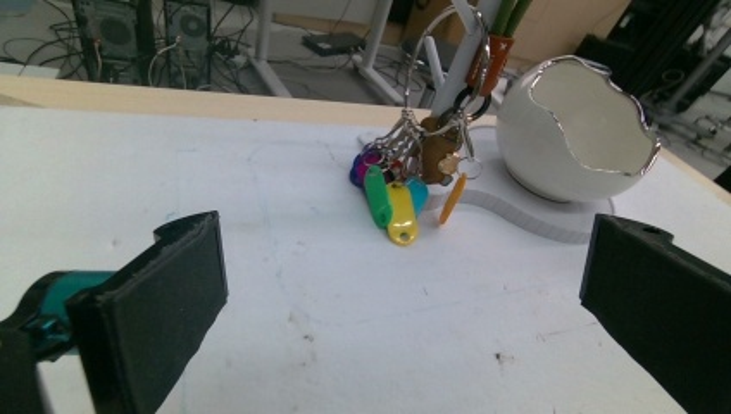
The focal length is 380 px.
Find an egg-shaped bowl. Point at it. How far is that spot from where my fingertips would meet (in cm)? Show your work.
Where the fingertips would meet: pixel (400, 227), depth ≈ 11.2 cm
Egg-shaped bowl: pixel (576, 130), depth ≈ 37.6 cm
Ahead = object depth − fingertip depth = 37.6 − 11.2 = 26.4 cm
Right of the fingertips ≈ 20.4 cm
Down from the fingertips ≈ -8.3 cm
Straight-line distance = √(ahead² + right² + down²) = √(26.4² + 20.4² + (-8.3)²) = 34.4 cm
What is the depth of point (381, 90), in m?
1.890
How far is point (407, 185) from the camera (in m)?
0.279
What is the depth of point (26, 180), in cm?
22.0
